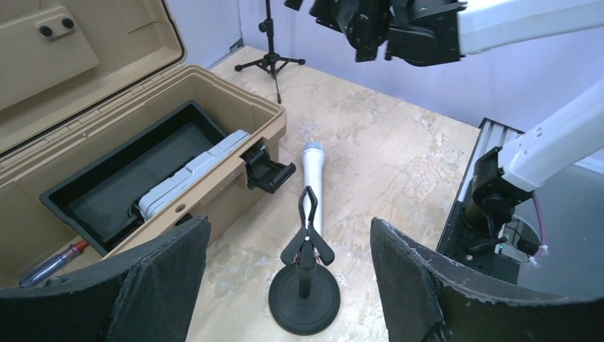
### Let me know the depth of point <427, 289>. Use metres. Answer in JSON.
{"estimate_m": 0.081}

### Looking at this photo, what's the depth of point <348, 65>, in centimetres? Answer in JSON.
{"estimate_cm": 83.1}

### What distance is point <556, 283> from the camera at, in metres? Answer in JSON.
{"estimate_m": 0.482}

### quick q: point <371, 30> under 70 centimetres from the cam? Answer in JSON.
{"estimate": true}

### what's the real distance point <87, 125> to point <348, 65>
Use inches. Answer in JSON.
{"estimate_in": 24.5}

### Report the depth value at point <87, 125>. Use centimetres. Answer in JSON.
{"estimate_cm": 45.5}

